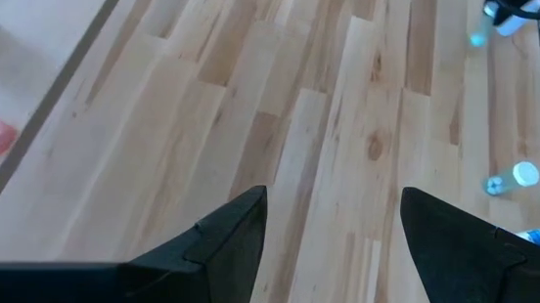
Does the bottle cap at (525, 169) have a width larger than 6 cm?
No
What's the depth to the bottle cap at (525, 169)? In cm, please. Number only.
34.7
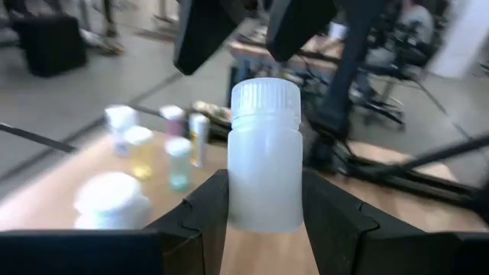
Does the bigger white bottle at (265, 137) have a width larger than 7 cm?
No
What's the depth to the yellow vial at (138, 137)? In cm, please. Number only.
28.3
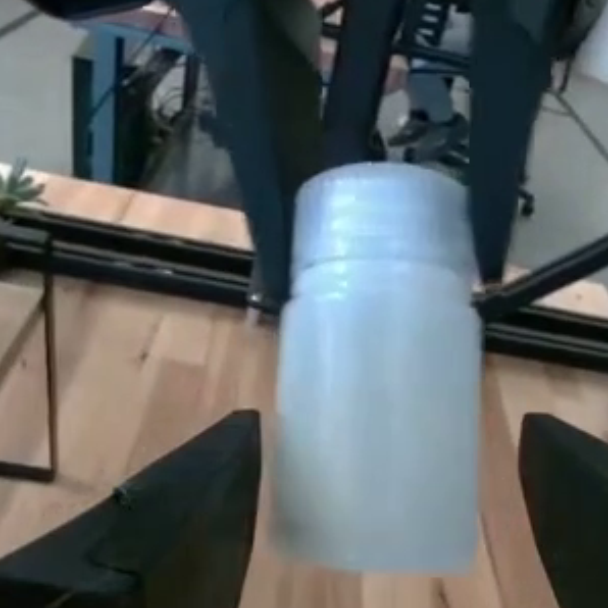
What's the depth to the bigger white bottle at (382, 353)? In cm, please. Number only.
9.8
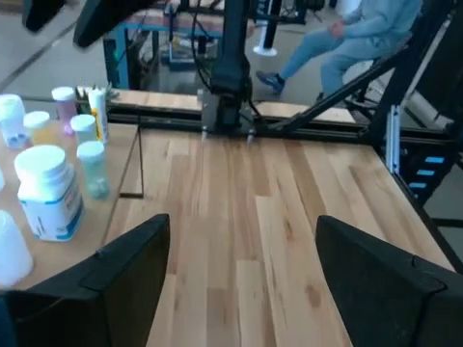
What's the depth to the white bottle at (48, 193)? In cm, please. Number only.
26.1
